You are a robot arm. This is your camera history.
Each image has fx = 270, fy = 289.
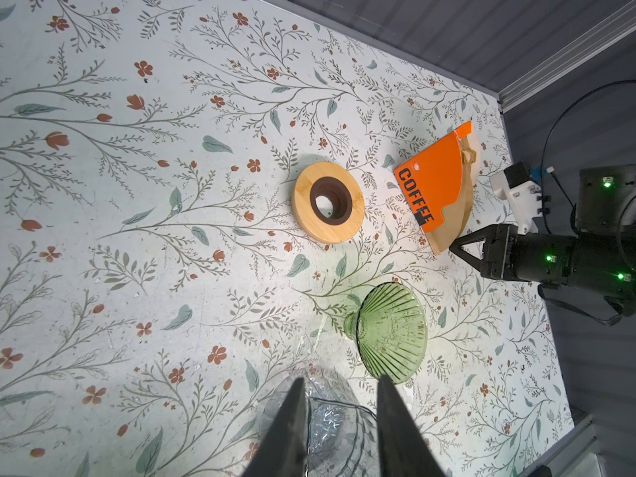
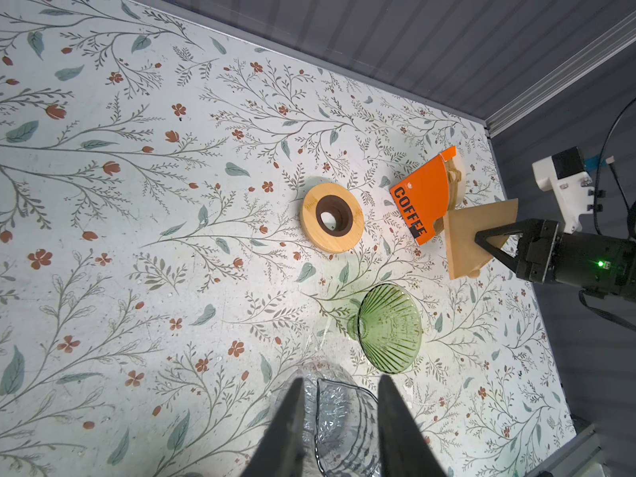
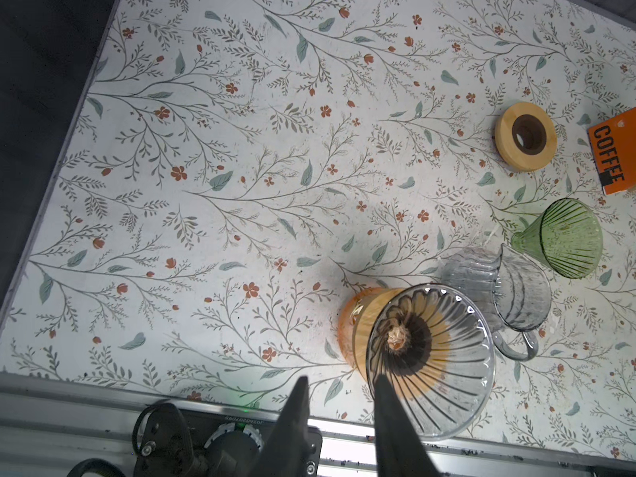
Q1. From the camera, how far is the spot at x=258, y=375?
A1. 33.7 cm

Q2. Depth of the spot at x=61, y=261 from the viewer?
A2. 33.2 cm

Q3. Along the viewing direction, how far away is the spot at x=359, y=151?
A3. 37.8 cm

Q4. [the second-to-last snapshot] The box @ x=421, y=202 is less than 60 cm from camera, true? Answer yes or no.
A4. Yes

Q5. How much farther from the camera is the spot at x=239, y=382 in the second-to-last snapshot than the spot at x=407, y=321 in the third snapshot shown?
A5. 4.3 cm

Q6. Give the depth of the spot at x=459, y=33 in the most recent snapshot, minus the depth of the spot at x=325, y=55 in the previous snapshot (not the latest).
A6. -11.3 cm

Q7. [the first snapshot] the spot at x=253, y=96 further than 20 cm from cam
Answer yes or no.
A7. Yes

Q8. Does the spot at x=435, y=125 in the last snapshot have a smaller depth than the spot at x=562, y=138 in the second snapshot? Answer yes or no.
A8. Yes

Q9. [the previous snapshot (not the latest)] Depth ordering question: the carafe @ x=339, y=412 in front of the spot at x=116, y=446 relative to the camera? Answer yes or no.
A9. No

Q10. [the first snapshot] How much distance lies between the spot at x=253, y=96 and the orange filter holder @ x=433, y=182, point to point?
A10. 26.9 cm

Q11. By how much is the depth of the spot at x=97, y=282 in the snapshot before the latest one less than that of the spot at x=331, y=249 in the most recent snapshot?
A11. 7.6 cm

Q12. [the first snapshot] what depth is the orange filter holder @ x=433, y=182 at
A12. 37.8 cm

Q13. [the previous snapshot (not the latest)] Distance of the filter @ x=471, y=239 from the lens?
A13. 37.9 cm

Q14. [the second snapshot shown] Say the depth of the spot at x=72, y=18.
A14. 34.6 cm

